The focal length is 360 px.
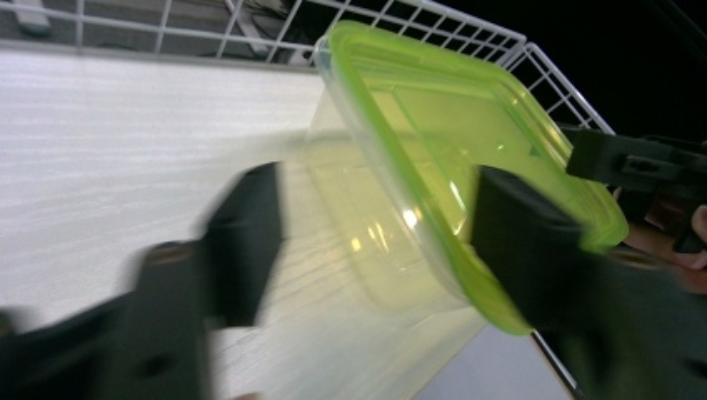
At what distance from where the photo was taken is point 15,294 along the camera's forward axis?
8.75 inches

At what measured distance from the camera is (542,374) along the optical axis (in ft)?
1.599

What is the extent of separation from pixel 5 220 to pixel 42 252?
32 millimetres

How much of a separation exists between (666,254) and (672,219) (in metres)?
0.021

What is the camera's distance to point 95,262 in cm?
25.4

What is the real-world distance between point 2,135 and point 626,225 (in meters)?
0.436

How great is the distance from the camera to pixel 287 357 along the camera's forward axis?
11.51 inches

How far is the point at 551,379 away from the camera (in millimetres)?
491

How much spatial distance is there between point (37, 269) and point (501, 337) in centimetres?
48.9

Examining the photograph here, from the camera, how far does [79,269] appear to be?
0.246 m

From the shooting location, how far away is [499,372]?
0.441 m

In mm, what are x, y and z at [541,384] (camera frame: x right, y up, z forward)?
(247, -243, 474)

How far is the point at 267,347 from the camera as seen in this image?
287mm

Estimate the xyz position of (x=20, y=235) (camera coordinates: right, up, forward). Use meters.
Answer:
(-0.224, -0.024, 0.241)

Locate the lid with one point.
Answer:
[467,157]
